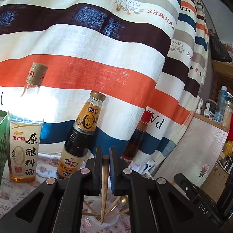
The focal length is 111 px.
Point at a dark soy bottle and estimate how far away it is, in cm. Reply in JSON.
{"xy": [78, 144], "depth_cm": 23.1}
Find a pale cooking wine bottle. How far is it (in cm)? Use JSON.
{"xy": [23, 144], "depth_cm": 15.3}
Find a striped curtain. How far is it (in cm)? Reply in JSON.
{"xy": [86, 63], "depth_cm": 19.5}
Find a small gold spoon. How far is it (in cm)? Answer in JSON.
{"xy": [124, 199], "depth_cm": 27.4}
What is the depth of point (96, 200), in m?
0.281
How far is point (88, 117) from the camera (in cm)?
22.1
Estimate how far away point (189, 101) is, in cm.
32.2
